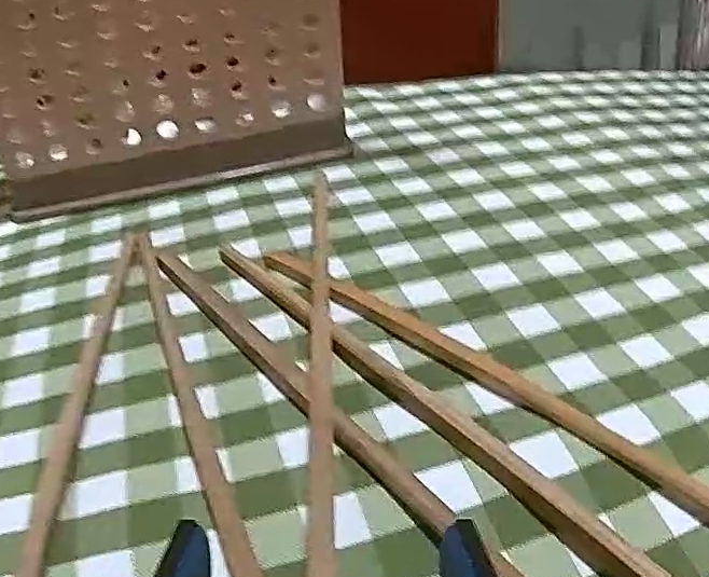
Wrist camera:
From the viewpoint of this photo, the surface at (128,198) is 321 mm away.
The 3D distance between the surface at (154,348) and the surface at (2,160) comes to 165 mm.
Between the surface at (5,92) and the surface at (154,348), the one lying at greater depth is the surface at (5,92).
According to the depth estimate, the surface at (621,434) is 174 mm from the camera.
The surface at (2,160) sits 303 mm from the camera.
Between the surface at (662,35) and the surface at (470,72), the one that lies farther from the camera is the surface at (662,35).
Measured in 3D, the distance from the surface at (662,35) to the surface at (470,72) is 1138 mm.
